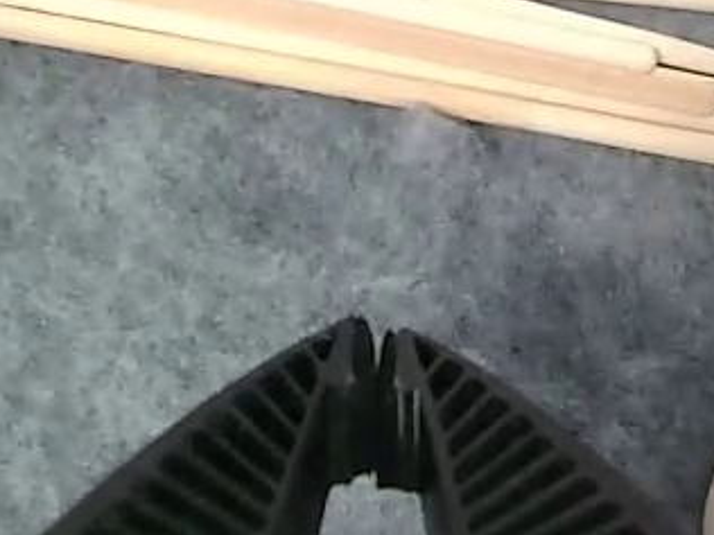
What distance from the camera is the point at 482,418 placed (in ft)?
0.375

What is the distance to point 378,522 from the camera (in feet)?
0.599

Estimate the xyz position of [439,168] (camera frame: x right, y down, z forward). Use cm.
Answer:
(1.5, -1.8, 18.7)

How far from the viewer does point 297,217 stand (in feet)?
0.608

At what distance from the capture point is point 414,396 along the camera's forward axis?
119 millimetres

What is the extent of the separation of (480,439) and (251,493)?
0.024 m

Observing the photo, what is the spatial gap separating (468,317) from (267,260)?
38 mm

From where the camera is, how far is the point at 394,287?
7.30 inches

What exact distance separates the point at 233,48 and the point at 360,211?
0.037 metres

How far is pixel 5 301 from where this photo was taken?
0.597 ft

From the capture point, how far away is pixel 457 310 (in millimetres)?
186

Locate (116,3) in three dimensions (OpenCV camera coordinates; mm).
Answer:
(-43, -48, 185)

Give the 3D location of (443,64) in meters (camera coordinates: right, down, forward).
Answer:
(0.016, -0.038, 0.187)

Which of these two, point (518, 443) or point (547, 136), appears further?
point (547, 136)

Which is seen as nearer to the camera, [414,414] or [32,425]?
[414,414]

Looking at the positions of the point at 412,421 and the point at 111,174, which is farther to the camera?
the point at 111,174

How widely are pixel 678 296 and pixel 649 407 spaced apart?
2.1cm

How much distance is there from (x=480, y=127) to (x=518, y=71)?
0.013 meters

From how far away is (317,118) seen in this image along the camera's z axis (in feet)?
0.614

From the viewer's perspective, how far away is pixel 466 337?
18.5 centimetres
